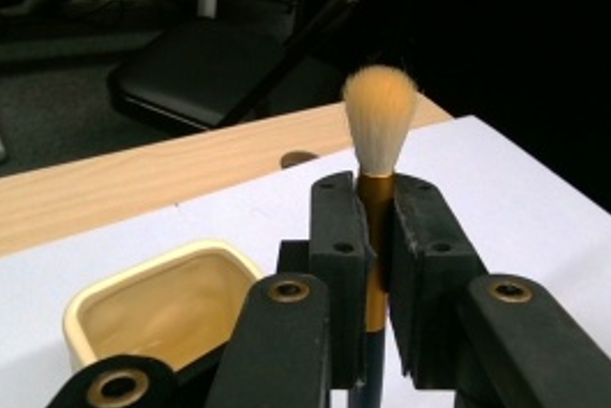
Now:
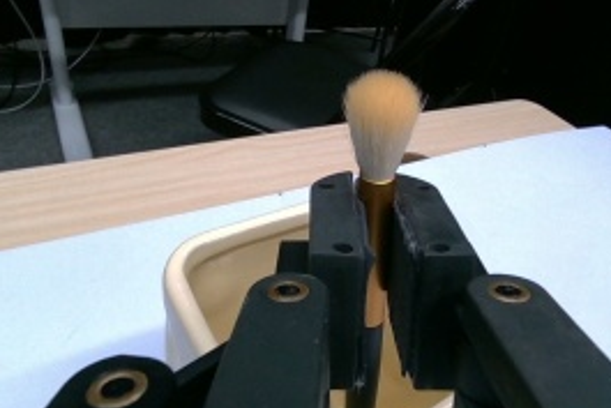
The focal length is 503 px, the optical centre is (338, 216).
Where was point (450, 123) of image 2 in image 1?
[339, 119]
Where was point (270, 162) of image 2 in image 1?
[171, 170]
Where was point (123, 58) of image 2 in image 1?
[23, 26]
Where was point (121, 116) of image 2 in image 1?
[26, 92]
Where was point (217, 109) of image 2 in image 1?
[127, 95]
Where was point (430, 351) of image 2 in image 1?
on the gripper
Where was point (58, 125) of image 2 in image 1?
out of view
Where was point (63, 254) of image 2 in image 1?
out of view
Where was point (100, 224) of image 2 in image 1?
[13, 243]
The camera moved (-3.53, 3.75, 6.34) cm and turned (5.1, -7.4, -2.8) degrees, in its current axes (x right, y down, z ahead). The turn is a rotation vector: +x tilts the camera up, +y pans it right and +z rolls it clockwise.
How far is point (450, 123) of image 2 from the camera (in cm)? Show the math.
Same point in image 1: (339, 119)
Lens distortion: small
Without the rotation = (339, 119) rotated by (-5.1, 7.4, 2.8) degrees = (408, 166)
Shift in y = 166 − 123 = 43 px
Pixels from centre = 166 − 216 = -50 px
Depth = (focal length × move down − pixels from centre × move ahead) ÷ shift = (503 × 3.75 − (-50) × 6.34) ÷ 43 = (1886.25 − (-317)) ÷ 43 = 2203.25 ÷ 43 = 51.2 cm
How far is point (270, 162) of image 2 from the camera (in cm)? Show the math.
Same point in image 1: (171, 170)
Lens distortion: small
Without the rotation = (171, 170) rotated by (-5.1, 7.4, 2.8) degrees = (242, 209)
Shift in y = 209 − 162 = 47 px
Pixels from centre = 209 − 216 = -7 px
Depth = (focal length × move down − pixels from centre × move ahead) ÷ shift = (503 × 3.75 − (-7) × 6.34) ÷ 47 = (1886.25 − (-44.38)) ÷ 47 = 1930.63 ÷ 47 = 41.1 cm
